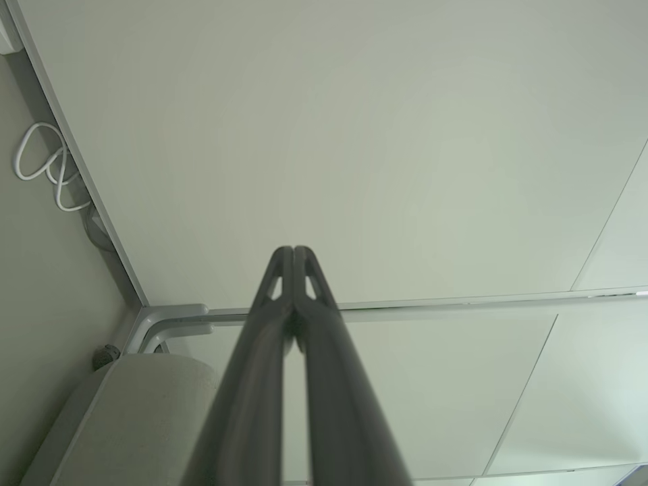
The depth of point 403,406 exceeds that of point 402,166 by 20.5 inches.
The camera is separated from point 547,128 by 26.7 inches.
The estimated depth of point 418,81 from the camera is 24.0 inches.
